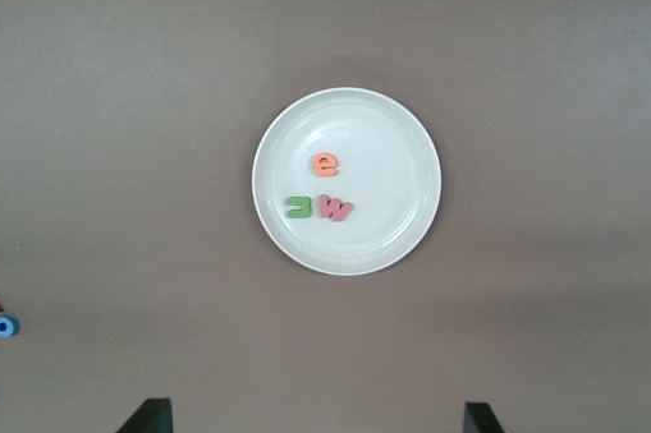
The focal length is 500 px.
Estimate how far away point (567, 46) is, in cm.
51.4
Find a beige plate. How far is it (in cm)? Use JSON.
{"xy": [390, 130], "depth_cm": 52.4}
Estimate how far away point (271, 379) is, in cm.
59.3
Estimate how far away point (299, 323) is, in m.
0.578
